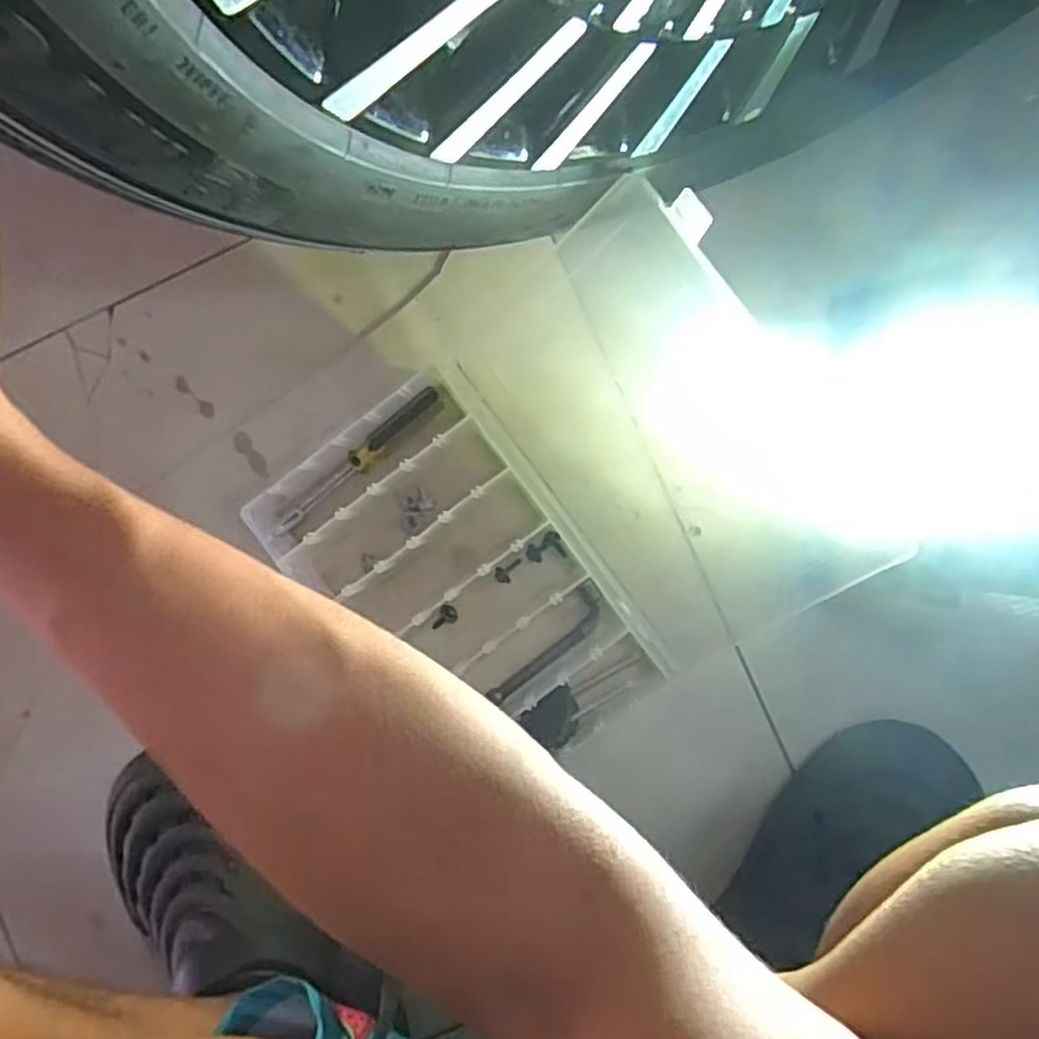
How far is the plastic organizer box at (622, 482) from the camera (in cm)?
53.3
